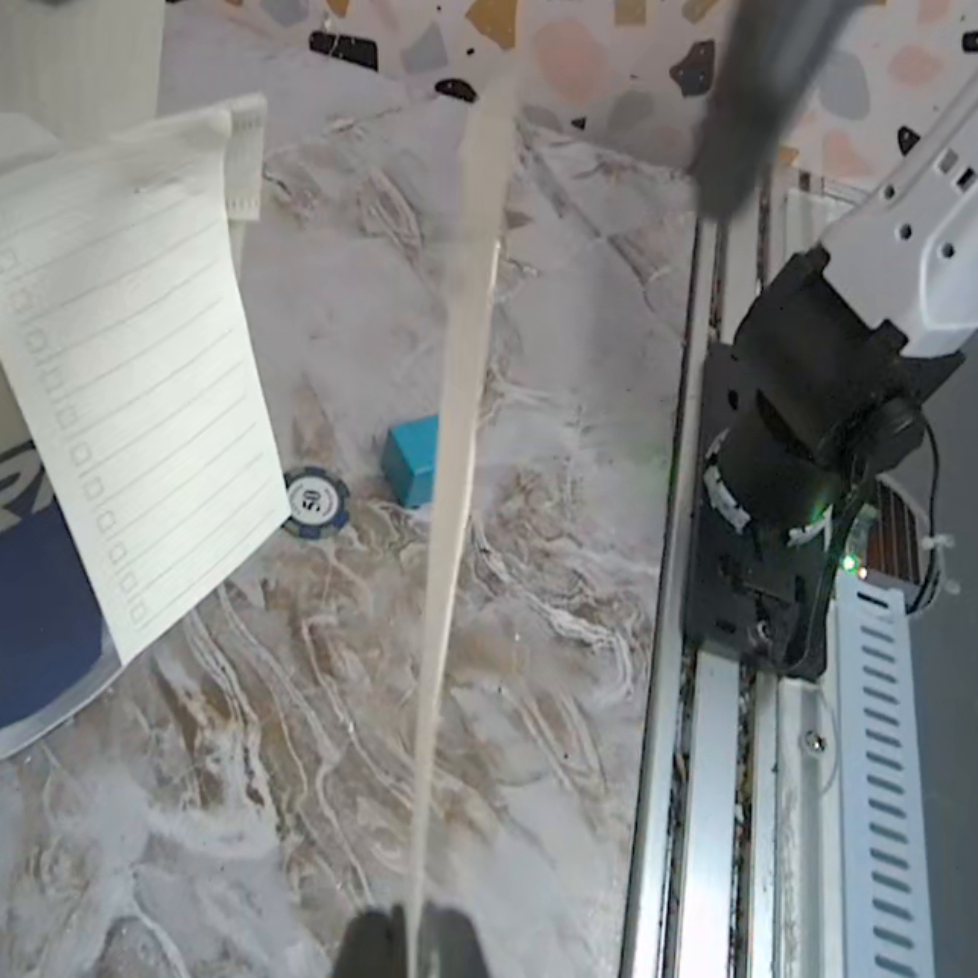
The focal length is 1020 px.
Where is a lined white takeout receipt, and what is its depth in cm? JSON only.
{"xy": [98, 253], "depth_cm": 25.0}
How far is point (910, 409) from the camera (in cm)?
46.8
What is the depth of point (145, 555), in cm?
27.8
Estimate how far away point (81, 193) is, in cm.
24.2
